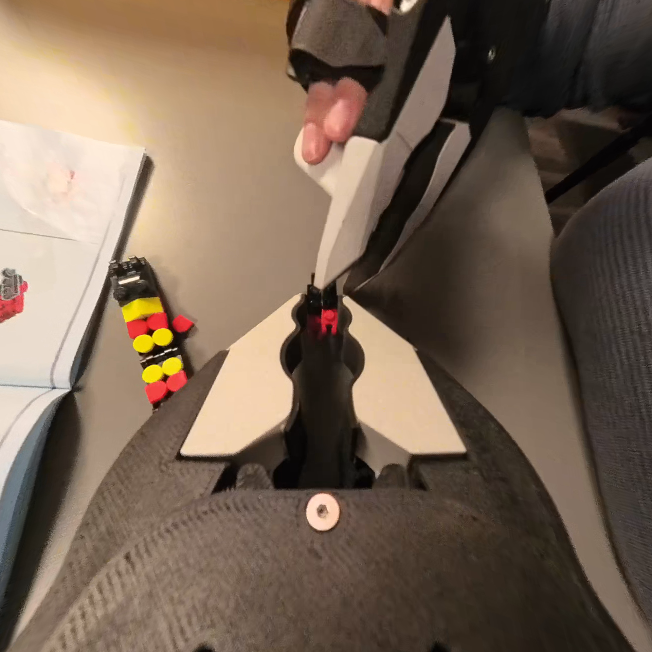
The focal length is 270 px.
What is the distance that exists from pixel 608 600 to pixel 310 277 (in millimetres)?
237

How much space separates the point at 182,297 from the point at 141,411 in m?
0.057

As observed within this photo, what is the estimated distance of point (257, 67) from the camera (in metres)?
0.199

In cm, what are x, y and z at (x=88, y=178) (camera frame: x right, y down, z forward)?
(-12.7, -7.9, 14.6)

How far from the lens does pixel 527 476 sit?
2.35 inches

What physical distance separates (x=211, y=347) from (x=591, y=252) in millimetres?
233

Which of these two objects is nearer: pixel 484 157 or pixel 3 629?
pixel 3 629

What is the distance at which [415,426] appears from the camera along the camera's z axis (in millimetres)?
70

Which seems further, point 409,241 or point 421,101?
point 409,241

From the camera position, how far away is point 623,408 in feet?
0.455

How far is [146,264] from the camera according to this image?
13.6 centimetres

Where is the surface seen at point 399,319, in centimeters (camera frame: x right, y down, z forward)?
(4.4, -0.4, 16.6)

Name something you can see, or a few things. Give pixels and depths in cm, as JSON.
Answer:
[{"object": "open instruction booklet", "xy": [53, 247], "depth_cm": 13.3}, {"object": "grey counter", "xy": [229, 176], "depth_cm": 16.8}]

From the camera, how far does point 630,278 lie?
5.77 inches

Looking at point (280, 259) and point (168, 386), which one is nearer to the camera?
point (168, 386)

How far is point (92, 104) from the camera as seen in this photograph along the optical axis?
161 millimetres

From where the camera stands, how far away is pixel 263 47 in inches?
8.10

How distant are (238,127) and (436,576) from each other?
0.231 meters
